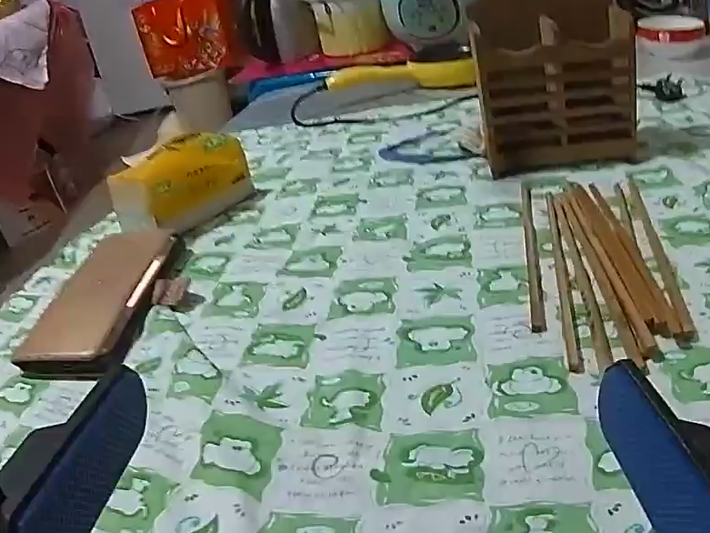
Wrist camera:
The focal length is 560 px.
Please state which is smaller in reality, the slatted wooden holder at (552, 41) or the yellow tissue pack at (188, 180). The yellow tissue pack.
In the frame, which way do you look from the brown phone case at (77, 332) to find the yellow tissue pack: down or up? Up.
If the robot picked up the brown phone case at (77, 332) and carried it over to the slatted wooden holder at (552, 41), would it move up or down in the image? Up.
